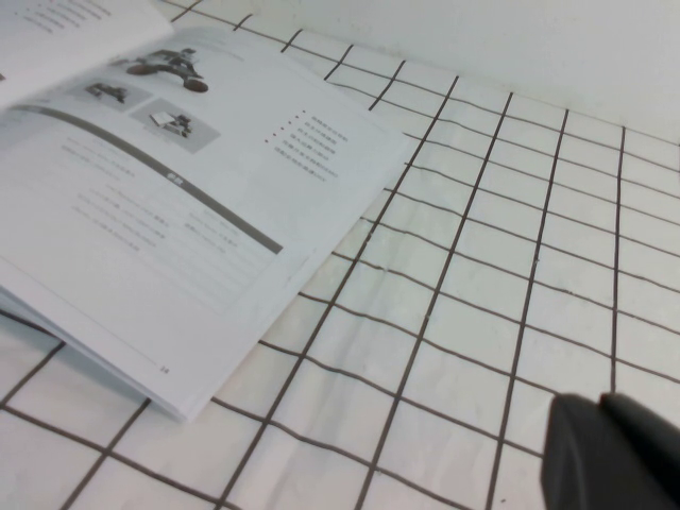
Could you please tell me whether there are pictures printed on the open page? Yes, there are pictures printed on the page.
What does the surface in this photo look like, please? A white surface with a dark grid
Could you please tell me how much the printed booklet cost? I'm sorry, but the photo can't tell me its price.
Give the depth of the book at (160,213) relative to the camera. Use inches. 12.9
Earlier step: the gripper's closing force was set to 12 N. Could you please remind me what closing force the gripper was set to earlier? The gripper's closing force was set to 12 N.
